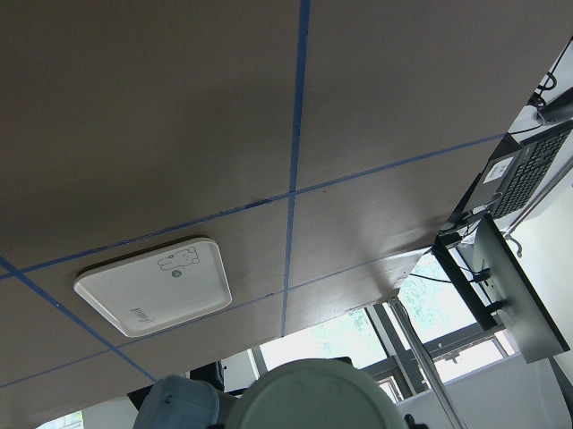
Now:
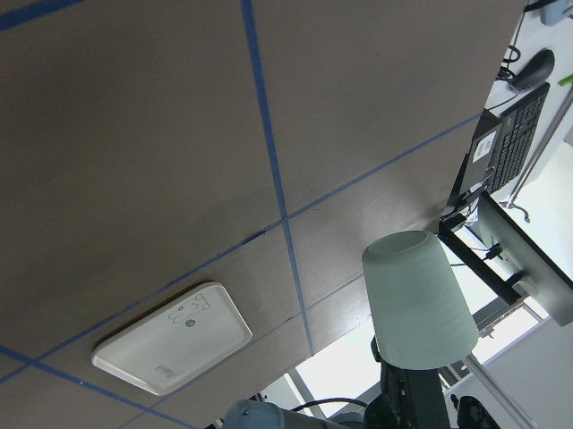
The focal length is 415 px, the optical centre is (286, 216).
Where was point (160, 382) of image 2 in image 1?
[133, 324]
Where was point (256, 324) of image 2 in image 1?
[238, 291]
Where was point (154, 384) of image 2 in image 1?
[126, 325]
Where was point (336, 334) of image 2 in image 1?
[310, 321]
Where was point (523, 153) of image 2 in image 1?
[532, 186]
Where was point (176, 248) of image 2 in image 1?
[182, 194]
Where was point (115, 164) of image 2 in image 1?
[144, 93]
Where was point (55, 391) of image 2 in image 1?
[32, 308]
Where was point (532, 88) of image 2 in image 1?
[557, 123]
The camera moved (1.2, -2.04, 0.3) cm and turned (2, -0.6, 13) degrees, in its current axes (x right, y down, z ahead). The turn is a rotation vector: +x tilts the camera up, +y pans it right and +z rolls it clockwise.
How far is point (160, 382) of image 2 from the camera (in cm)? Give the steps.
Same point in image 1: (133, 324)
Lens distortion: small
Corrected for the turn = (133, 324) rotated by (-2, 0.6, -13) degrees = (166, 371)
Disparity in y = 371 - 382 = -11 px
Pixels from centre = 371 - 216 = 155 px
Depth = (focal length * move down - pixels from centre * move ahead) / disparity = (415 * (-2.04) - 155 * 0.3) / (-11) = (-846.6 - 46.5) / (-11) = -893.1 / (-11) = 81.2 cm
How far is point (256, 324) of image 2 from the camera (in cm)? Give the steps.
Same point in image 1: (238, 291)
Lens distortion: small
Corrected for the turn = (238, 291) rotated by (-2, 0.6, -13) degrees = (262, 314)
Disparity in y = 314 - 324 = -10 px
Pixels from centre = 314 - 216 = 98 px
Depth = (focal length * move down - pixels from centre * move ahead) / disparity = (415 * (-2.04) - 98 * 0.3) / (-10) = (-846.6 - 29.4) / (-10) = -876 / (-10) = 87.6 cm
